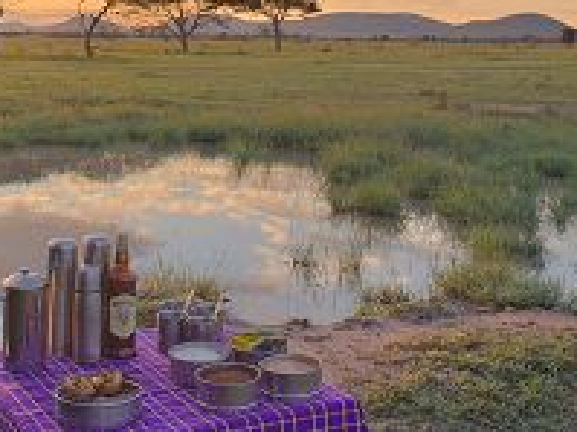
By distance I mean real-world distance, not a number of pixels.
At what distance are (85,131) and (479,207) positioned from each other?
380 inches

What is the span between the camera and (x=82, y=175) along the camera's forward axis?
58.0ft

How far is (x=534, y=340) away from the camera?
26.0 ft

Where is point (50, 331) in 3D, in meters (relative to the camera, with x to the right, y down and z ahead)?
(-0.76, 0.37, 3.64)

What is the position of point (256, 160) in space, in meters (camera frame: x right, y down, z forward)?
(-0.57, -0.95, 19.82)

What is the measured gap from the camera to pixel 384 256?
41.1ft

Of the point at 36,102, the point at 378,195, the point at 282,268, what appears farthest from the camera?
the point at 36,102

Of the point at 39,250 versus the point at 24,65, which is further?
the point at 24,65

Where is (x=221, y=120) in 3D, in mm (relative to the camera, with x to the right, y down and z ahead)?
(-1436, -2024, 24352)

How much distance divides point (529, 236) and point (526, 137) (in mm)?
9629

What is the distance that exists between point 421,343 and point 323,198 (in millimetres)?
8334

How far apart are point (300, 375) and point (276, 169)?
15.7 metres

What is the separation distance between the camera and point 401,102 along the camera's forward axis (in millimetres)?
30998

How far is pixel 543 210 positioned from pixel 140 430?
1289 cm

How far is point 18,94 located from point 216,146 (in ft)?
38.8

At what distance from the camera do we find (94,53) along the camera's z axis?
2843 inches

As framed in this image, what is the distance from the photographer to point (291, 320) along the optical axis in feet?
31.2

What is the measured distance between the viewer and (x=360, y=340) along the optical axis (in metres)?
8.41

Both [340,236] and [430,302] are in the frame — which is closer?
[430,302]

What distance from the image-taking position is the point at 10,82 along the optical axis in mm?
37343

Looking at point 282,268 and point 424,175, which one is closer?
point 282,268

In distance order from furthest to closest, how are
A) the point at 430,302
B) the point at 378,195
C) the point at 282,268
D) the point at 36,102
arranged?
the point at 36,102
the point at 378,195
the point at 282,268
the point at 430,302

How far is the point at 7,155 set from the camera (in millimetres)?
19805
